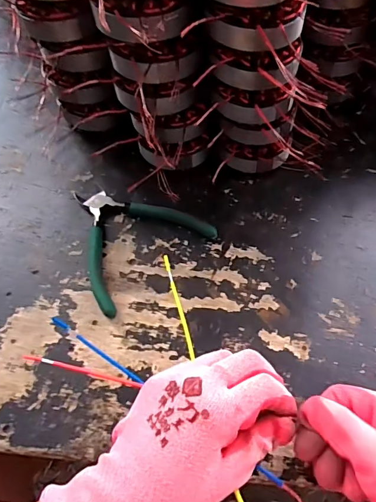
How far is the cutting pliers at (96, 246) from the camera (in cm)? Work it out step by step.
Opposite edges: (88, 238), (218, 238)
Actual size parallel to the image plane ≈ 12.9 cm
Apparent size = 218 − 88 = 130 px
Focal length ≈ 400 px
Depth = focal length × actual size / apparent size = 400 × 12.9 / 130 = 39.7 cm
